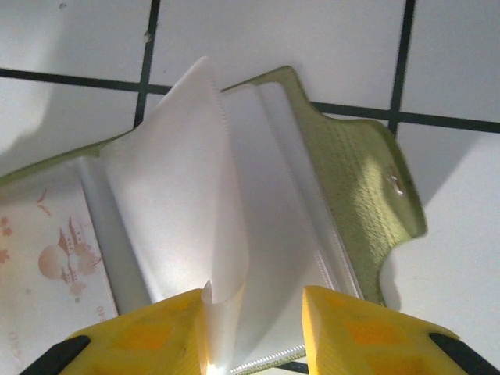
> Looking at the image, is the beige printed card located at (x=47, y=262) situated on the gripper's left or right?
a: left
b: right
a
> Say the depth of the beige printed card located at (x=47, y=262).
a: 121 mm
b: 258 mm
a
